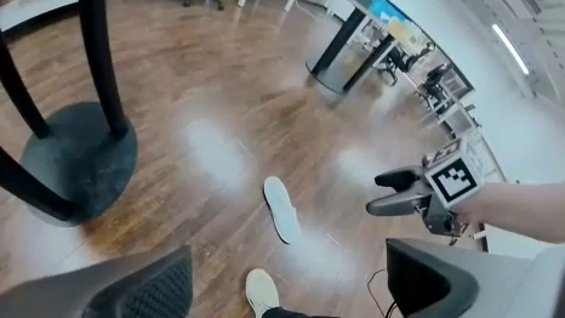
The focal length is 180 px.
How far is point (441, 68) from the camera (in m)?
3.789
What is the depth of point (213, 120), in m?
0.920
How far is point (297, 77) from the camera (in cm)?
156.9
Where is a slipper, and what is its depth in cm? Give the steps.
Position in the image: (280, 210)
Edge pixels: (270, 176), (294, 243)
Size in the image = √((294 − 270)² + (243 − 176)²) = 71 px
Real size ≈ 33.8 cm
Depth = focal length × real size / size in the image = 180 × 33.8 / 71 = 85.7 cm
